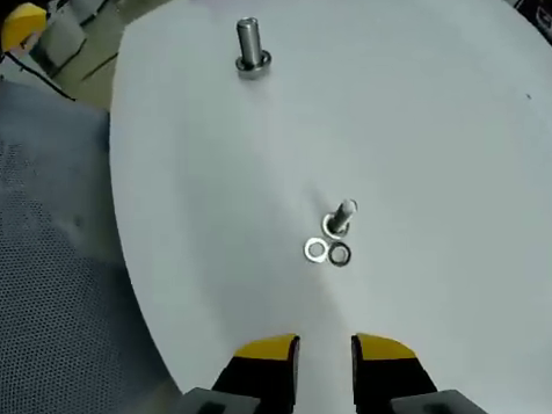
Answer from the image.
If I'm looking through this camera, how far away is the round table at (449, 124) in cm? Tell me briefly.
The round table at (449, 124) sits 19.7 centimetres from the camera.
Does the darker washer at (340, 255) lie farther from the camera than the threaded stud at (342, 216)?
Yes.
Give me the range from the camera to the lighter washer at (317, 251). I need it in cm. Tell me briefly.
From where the picture was taken, the lighter washer at (317, 251) is about 17.8 centimetres away.
